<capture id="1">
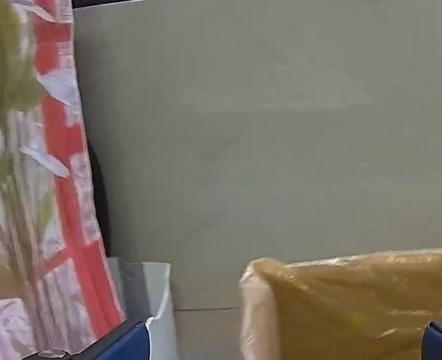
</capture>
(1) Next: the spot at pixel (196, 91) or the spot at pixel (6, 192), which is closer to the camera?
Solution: the spot at pixel (6, 192)
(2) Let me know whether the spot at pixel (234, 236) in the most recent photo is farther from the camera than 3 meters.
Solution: nope
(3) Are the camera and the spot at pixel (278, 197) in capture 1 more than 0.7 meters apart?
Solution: yep
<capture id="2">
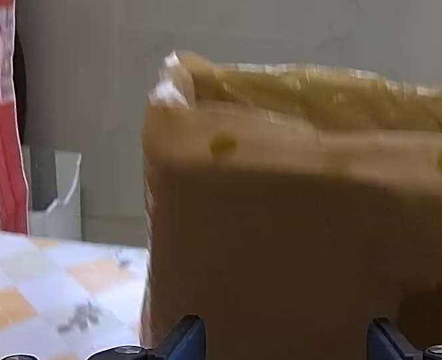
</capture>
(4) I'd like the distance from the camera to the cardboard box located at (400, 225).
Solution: 0.19 meters
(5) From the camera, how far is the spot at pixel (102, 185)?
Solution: 1.54 meters
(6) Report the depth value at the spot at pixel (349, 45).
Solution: 1.43 meters
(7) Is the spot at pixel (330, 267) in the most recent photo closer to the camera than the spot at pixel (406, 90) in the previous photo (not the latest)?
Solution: yep
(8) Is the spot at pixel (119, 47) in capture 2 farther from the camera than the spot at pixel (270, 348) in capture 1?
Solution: yep
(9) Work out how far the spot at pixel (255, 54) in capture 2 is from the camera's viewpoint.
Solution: 1.42 meters
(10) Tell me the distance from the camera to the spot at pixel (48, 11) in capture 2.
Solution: 1.32 meters
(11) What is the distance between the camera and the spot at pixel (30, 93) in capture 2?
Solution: 1.40 meters
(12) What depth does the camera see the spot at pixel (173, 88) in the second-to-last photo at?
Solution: 1.42 meters
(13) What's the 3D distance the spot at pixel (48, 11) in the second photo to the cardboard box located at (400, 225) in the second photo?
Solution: 1.36 meters
